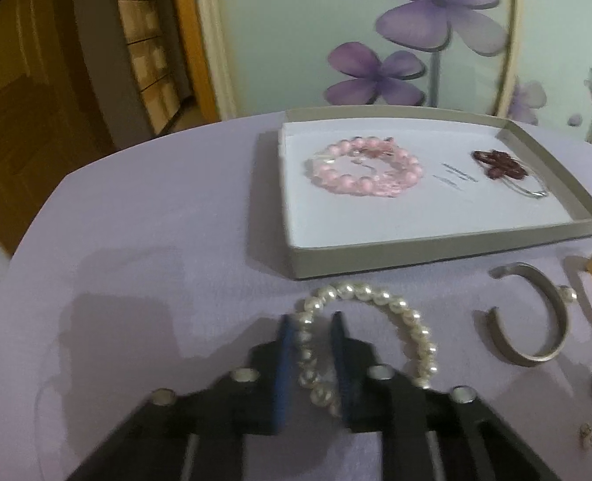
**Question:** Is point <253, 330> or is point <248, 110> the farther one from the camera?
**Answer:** Looking at point <253, 330> and point <248, 110>, the one further back is point <248, 110>.

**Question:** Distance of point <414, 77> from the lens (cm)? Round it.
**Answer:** The distance from the camera to point <414, 77> comes out to 57 cm.

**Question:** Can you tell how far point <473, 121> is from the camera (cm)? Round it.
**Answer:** The distance between the lens and point <473, 121> is 26 cm.

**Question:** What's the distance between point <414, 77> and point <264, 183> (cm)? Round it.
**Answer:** The distance from point <414, 77> to point <264, 183> is 62 cm.

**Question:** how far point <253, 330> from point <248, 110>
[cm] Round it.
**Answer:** The Euclidean distance from point <253, 330> to point <248, 110> measures 64 cm.

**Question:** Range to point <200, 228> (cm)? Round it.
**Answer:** Looking through the camera, point <200, 228> is about 19 cm away.

